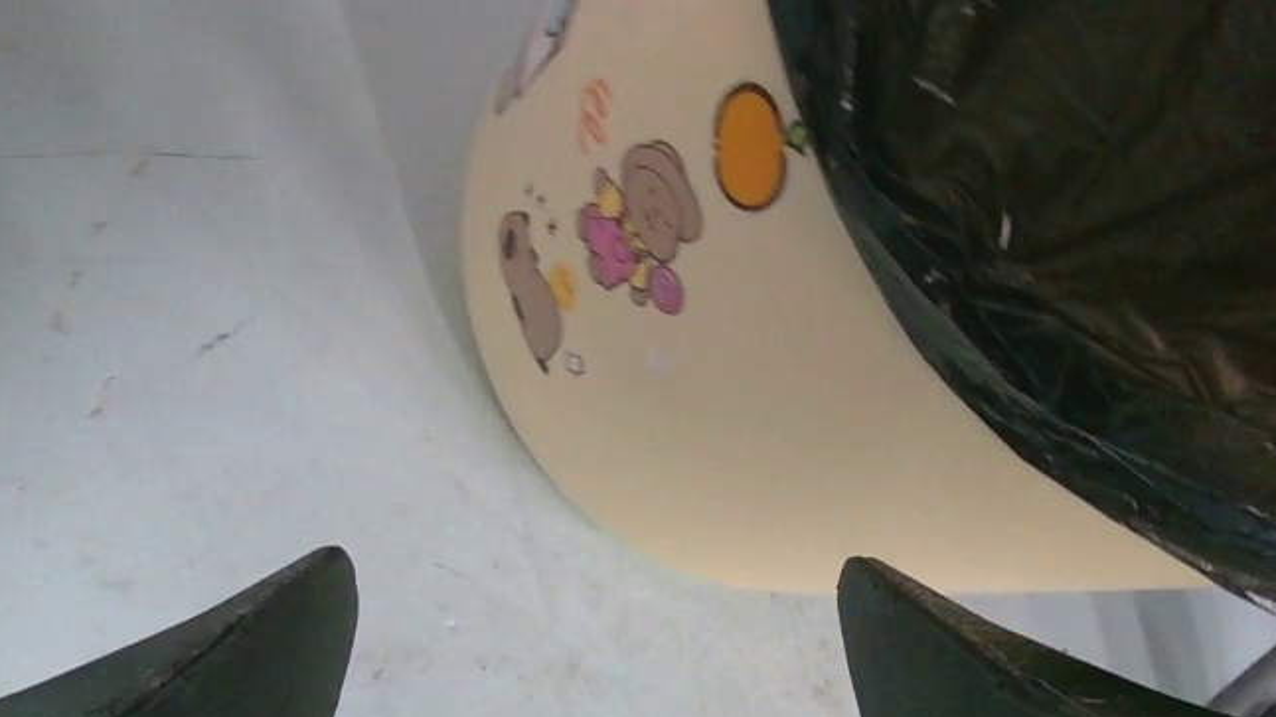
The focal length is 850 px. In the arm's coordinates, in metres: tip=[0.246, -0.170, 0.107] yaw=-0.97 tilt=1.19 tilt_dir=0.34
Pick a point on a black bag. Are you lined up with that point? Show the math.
Black bag: pixel (1128, 168)
Where the gripper would land if lowered straight down: (394, 614)
Offset right in the picture ≈ 0.025 m
Offset up in the picture ≈ 0.044 m
Picture right, in the arm's axes = (cos(yaw), sin(yaw)) = (cos(-0.97), sin(-0.97)) = (0.565, -0.825)
Picture up, in the arm's axes = (-sin(yaw), cos(yaw)) = (0.825, 0.565)
Move = offset right · picture right + offset up · picture up = 0.025 · (0.565, -0.825) + 0.044 · (0.825, 0.565) = (0.050, 0.004) m
New position = tip + move = (0.246, -0.170) + (0.050, 0.004) = (0.296, -0.166) m
Distance to move = √(0.050² + 0.004²) = 0.050 m
Lined up (within 0.02 m)? 0.050 ≥ 0.02, so no
